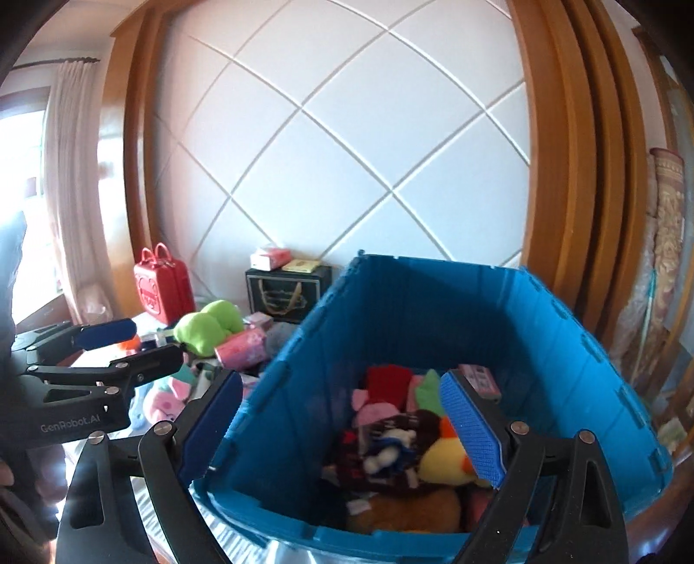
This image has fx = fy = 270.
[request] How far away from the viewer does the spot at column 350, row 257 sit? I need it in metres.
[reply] 0.891
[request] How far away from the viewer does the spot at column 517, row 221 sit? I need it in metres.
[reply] 0.696
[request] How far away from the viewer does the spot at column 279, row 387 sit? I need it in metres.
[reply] 0.222
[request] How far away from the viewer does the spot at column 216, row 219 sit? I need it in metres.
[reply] 0.957
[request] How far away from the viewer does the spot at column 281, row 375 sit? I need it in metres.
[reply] 0.230
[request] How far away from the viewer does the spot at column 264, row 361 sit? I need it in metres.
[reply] 0.674
